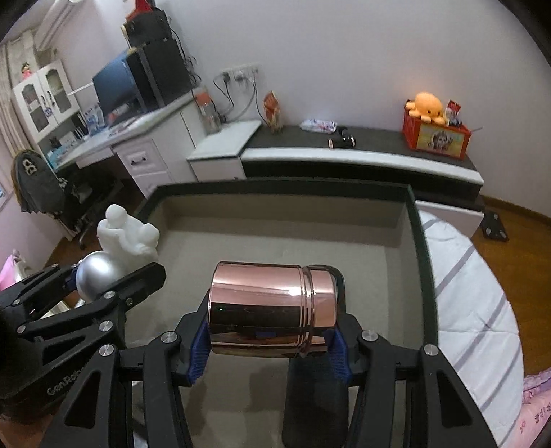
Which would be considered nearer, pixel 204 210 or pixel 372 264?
pixel 372 264

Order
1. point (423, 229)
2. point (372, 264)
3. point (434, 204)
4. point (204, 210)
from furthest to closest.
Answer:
point (434, 204), point (204, 210), point (372, 264), point (423, 229)

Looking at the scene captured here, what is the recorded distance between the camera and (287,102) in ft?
3.598

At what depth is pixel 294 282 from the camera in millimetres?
92

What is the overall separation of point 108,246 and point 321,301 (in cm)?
13.0

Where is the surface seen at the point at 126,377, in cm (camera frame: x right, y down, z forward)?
(-5.7, 5.7, 5.4)

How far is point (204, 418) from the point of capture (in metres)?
0.115

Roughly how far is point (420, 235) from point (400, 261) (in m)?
0.045

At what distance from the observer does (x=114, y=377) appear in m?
0.045

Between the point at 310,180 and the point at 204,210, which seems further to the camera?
the point at 204,210

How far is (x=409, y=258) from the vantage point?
0.160 m

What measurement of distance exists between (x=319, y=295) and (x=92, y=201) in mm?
1914

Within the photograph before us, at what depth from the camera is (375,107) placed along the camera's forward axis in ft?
3.193

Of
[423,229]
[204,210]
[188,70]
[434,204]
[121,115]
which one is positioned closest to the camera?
[423,229]

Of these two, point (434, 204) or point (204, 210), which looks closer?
point (204, 210)

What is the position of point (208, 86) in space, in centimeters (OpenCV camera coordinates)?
(-38.2, -82.3, 109.0)

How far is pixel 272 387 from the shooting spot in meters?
0.131

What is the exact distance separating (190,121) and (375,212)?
114.9cm

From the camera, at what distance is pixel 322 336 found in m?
0.085

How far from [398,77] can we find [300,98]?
1.790ft

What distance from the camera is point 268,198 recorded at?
8.72 inches

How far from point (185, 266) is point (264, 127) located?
1154mm

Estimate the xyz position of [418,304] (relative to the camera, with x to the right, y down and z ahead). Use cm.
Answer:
(10.1, 5.4, 12.4)
